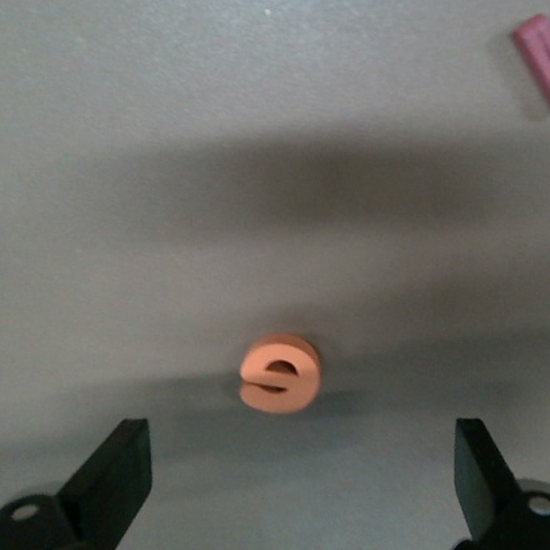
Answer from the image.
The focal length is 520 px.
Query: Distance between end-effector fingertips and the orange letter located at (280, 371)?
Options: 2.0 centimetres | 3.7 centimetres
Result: 2.0 centimetres
